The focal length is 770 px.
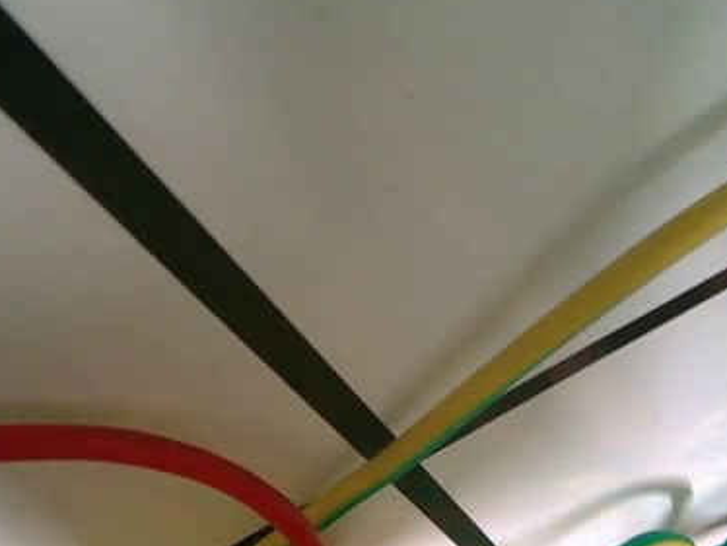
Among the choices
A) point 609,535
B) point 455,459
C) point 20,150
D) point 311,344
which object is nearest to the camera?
point 20,150

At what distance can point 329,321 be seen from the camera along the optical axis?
0.062 metres

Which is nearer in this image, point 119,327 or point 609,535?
point 119,327

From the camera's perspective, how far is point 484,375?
0.073 m

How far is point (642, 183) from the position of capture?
0.212 ft

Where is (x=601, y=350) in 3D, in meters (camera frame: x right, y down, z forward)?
(0.025, 0.008, 0.081)

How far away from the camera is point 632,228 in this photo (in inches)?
2.69

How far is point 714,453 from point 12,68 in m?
0.108

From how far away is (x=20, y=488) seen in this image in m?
0.062

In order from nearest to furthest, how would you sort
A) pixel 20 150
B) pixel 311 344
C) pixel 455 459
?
1. pixel 20 150
2. pixel 311 344
3. pixel 455 459

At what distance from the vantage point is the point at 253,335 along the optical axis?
6.0 cm

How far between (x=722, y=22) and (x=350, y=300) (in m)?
0.033

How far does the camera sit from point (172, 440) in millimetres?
65

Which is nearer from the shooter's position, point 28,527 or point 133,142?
point 133,142

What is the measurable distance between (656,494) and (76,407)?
0.092 metres

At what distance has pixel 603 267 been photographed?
0.071 metres

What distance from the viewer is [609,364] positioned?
8.4 cm

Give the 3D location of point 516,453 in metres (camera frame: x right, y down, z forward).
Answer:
(0.018, 0.021, 0.090)

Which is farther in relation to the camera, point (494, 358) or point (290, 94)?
point (494, 358)

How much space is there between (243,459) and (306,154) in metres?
0.034

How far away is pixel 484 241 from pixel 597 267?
0.045 feet

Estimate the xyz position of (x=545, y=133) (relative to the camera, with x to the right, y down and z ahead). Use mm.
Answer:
(13, -10, 57)

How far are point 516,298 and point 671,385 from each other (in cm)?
3.4
